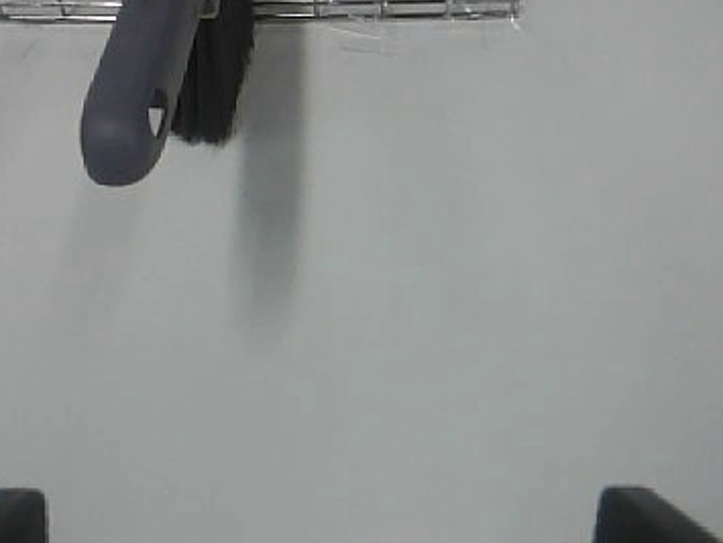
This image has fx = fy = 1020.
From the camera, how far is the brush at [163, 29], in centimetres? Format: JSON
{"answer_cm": 38.1}
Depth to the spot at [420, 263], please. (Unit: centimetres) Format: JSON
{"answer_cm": 48.4}
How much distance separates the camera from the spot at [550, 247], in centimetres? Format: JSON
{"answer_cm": 48.8}
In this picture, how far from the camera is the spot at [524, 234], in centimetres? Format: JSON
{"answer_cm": 49.2}
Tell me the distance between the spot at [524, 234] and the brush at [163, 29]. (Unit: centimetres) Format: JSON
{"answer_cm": 20.2}
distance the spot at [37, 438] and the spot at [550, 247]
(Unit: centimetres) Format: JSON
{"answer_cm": 25.1}
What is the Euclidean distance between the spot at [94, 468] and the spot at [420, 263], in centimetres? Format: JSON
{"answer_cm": 17.6}
